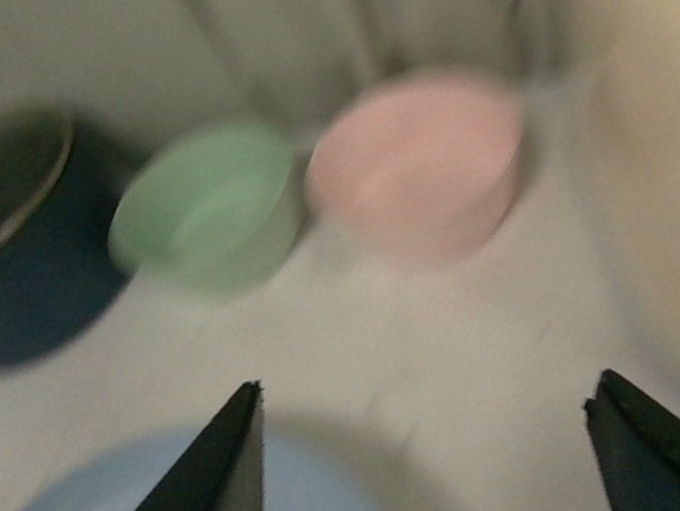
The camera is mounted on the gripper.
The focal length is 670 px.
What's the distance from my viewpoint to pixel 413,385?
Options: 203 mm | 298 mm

298 mm

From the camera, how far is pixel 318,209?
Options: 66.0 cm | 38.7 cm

38.7 cm

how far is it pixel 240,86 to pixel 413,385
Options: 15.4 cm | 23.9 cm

23.9 cm

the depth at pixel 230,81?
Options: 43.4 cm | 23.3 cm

43.4 cm

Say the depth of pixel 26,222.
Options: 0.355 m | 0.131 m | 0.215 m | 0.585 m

0.355 m

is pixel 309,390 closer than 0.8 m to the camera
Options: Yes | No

Yes

